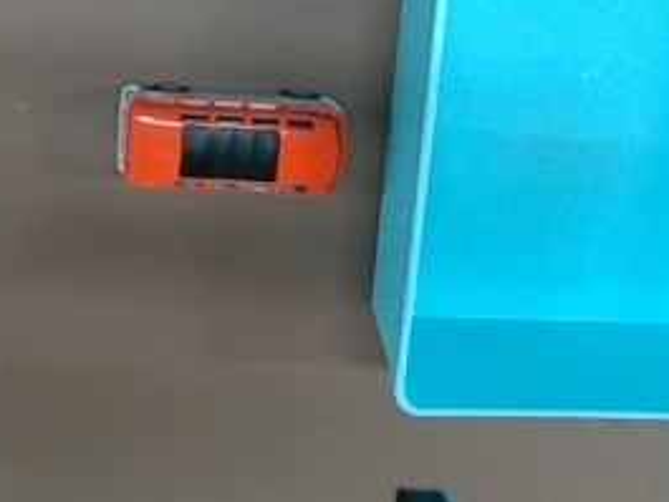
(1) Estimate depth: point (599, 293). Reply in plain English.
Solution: 61.9 centimeters or so.
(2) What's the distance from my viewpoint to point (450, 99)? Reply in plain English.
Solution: I'd estimate 56.1 centimeters.
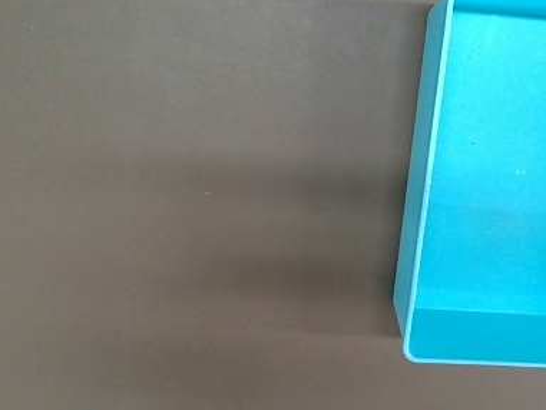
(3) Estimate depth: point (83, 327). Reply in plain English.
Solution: 58.4 centimeters or so.
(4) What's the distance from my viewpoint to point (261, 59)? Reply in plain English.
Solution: I'd estimate 52.2 centimeters.
